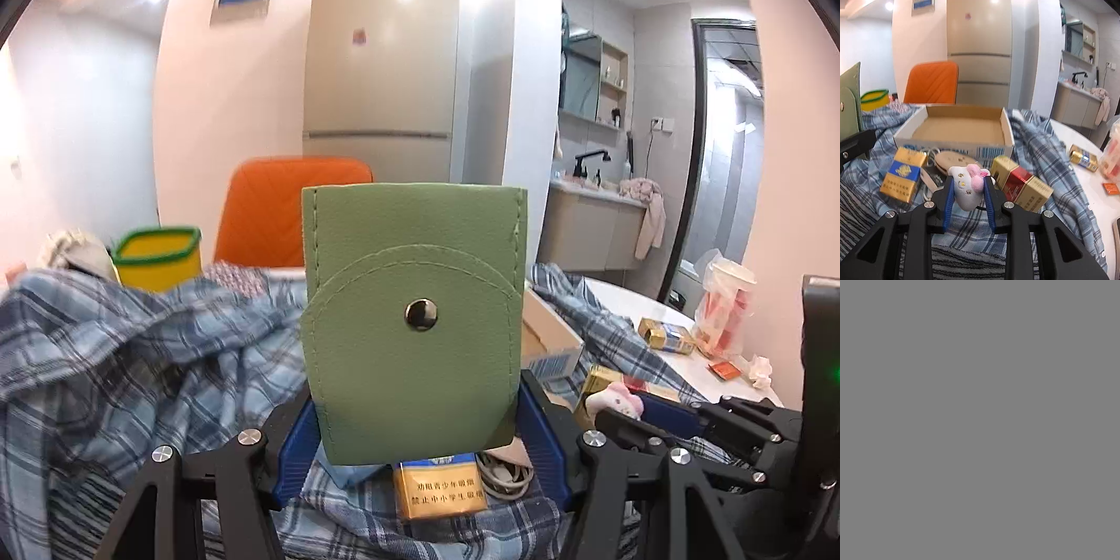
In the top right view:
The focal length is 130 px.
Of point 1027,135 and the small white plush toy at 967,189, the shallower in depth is the small white plush toy at 967,189.
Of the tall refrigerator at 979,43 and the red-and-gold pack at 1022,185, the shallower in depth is the red-and-gold pack.
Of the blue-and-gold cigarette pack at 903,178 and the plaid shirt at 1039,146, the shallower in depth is the blue-and-gold cigarette pack.
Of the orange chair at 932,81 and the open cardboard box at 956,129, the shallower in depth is the open cardboard box.
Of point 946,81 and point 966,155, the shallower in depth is point 966,155.
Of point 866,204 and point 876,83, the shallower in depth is point 866,204.
